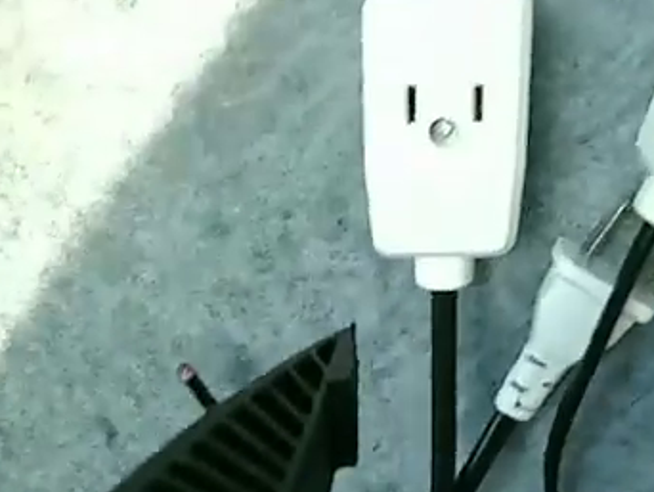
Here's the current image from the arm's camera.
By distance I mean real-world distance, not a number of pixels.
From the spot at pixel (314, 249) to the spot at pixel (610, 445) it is 84 millimeters.
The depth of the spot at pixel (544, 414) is 199 millimeters.
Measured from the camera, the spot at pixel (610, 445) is 200 millimeters away.
